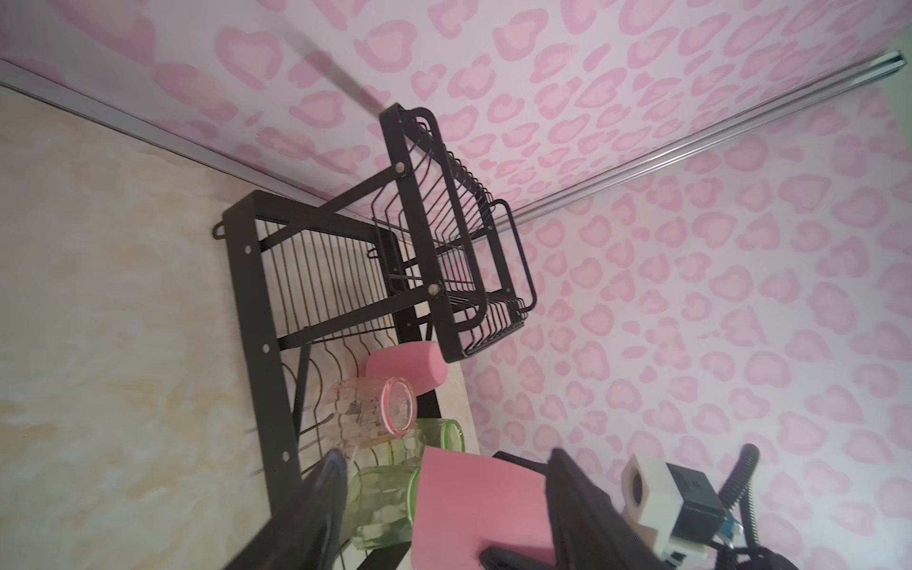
Query: distance gripper fingertips→the pink cup at (413, 361) in inches? Digits only.
Result: 14.0
Query: find the forward offset of the dish rack at (346, 286) from the fingertips along the approach axis
Give it in inches. Digits only.
Result: 15.6
Query: You're trying to reach the dish rack at (346, 286). Move left or right?
Result: left
